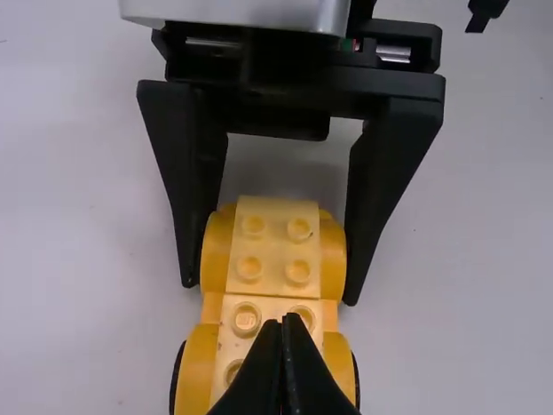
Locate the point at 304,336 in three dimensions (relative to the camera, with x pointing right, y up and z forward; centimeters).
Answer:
(0.6, -2.9, 7.8)

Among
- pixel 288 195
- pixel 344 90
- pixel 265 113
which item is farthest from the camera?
pixel 288 195

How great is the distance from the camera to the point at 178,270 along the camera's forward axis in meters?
0.15

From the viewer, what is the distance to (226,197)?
17.8 cm

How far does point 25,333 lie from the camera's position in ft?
0.45

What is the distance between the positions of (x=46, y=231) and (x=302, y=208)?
0.12 meters

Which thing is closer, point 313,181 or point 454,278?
point 454,278

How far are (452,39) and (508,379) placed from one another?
0.826 feet

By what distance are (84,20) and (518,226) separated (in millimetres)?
317

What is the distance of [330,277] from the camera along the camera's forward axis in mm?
125

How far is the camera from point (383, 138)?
4.48 inches

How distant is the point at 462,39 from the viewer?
0.28m

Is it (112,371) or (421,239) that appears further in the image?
(421,239)

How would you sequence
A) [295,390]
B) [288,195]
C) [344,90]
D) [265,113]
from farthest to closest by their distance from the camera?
[288,195] > [265,113] > [344,90] > [295,390]

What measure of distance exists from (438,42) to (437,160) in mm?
99

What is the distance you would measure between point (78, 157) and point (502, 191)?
235 millimetres

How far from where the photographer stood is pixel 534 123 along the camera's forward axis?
227mm

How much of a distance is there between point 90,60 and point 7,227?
0.13 metres

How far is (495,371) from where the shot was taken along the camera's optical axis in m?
0.14

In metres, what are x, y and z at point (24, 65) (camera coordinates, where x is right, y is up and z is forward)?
(-0.163, 0.092, 0.225)

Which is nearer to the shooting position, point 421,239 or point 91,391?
point 91,391

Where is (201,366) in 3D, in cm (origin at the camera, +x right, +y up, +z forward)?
(-2.2, -4.7, 10.3)

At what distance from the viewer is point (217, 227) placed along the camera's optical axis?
131 mm
